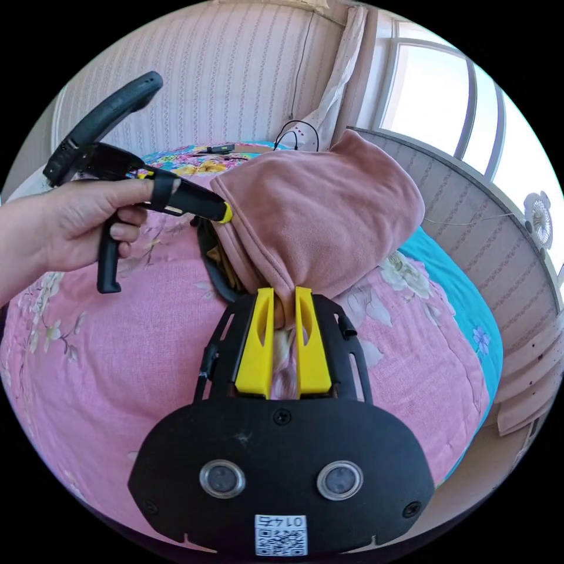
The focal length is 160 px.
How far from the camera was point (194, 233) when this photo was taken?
27.7 centimetres

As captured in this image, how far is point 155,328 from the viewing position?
0.169m

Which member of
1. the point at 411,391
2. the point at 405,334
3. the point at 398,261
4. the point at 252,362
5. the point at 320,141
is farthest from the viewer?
the point at 320,141

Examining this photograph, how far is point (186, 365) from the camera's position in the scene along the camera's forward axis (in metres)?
0.153

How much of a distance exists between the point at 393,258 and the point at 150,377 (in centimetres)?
47.1

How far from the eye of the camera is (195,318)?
18.7 cm

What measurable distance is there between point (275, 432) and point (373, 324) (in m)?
0.206

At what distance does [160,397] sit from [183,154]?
1.370 metres

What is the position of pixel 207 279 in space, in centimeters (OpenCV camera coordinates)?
(-10.7, -1.3, 22.2)

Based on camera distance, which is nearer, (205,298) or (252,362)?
(252,362)

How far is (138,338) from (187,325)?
7.2cm

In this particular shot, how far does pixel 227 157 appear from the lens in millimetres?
728

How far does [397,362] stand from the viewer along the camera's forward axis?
17.2 centimetres

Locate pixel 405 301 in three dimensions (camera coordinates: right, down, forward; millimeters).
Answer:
(214, 22, 241)

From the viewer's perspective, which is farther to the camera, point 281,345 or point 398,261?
point 398,261

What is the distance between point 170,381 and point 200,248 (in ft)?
0.671

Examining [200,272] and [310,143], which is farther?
[310,143]

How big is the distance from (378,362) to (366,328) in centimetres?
4.7

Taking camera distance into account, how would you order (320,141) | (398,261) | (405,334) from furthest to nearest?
(320,141), (398,261), (405,334)

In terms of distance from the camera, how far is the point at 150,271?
217 millimetres

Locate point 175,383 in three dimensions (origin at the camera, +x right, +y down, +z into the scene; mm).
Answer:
(-116, 103, 139)

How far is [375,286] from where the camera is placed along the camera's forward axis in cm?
25.3

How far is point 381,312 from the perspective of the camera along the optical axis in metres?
0.218
